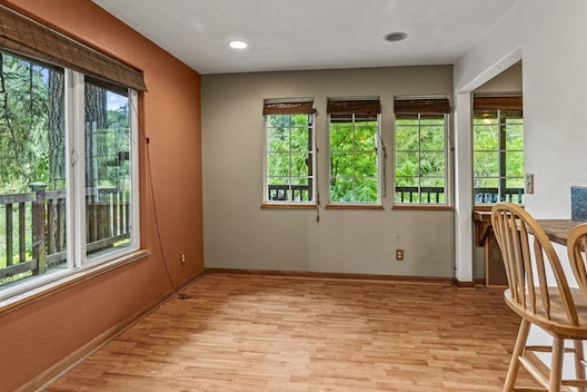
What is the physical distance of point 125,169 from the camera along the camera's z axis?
288 centimetres

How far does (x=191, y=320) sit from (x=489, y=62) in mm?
3264

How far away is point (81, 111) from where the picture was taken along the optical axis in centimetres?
238

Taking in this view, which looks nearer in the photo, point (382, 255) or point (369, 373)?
point (369, 373)

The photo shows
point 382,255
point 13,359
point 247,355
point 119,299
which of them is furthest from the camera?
point 382,255

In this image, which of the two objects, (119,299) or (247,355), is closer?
(247,355)

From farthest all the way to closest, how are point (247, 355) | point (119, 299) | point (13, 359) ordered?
point (119, 299) → point (247, 355) → point (13, 359)

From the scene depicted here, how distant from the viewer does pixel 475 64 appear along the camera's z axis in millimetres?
3023

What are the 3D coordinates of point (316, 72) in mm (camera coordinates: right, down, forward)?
(270, -1431, 3868)

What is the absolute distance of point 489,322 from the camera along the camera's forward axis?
2.69 m

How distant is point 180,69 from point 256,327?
2.71m

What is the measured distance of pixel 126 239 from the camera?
2.93m

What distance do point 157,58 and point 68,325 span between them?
2.32 meters

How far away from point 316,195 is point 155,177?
176 cm

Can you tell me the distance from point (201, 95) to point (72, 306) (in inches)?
107

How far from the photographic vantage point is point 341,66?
12.2 ft

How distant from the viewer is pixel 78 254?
236cm

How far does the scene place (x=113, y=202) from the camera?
2771 mm

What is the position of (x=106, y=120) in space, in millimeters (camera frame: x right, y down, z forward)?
(-1464, -589, 2665)

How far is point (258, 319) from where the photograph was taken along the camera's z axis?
281 centimetres

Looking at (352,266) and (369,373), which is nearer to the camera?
(369,373)

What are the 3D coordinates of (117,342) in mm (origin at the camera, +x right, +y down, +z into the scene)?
(-1260, 1048, 2451)

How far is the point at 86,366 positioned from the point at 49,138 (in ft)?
4.76
